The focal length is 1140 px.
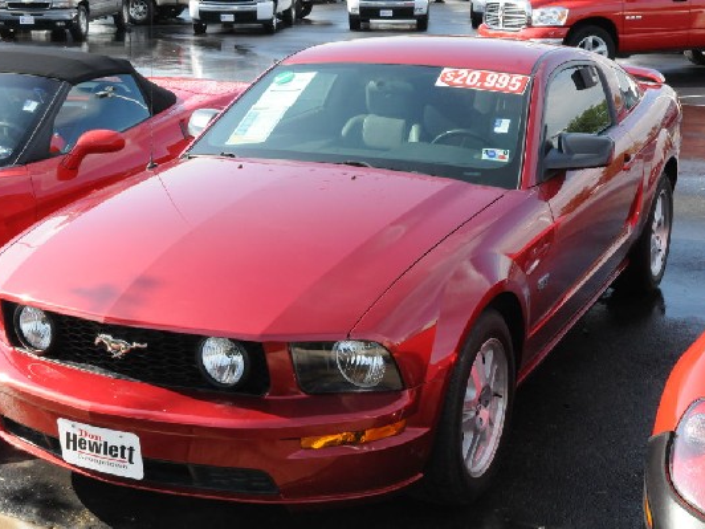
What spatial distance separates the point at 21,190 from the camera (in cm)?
549

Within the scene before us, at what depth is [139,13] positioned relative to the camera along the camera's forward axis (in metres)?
24.9

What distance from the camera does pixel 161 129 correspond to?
680cm

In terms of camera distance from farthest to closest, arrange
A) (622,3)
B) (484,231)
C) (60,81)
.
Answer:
1. (622,3)
2. (60,81)
3. (484,231)

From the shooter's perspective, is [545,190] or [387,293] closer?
[387,293]

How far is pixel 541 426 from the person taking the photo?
4733 mm

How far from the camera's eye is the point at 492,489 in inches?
164

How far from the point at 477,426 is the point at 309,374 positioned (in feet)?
2.84

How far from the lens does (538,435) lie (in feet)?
15.2

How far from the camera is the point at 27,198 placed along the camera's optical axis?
5500 mm

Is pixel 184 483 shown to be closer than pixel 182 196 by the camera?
Yes

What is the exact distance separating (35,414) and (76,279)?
1.50ft

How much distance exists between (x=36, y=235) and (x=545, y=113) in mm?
2206

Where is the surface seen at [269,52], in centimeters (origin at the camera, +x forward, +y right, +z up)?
(1976, -144, 369)

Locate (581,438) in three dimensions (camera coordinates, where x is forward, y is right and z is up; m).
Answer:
(4.62, 0.93, -0.70)

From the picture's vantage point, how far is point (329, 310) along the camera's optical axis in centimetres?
349

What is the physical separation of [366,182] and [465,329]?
0.98m

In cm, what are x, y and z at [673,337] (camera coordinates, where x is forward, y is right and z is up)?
(586, 165, -37)

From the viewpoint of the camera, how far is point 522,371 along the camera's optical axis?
4486 millimetres

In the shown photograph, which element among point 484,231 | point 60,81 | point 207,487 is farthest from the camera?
point 60,81

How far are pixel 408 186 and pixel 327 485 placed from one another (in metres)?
1.41

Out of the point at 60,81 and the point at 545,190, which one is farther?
the point at 60,81

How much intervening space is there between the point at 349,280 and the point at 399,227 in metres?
0.46
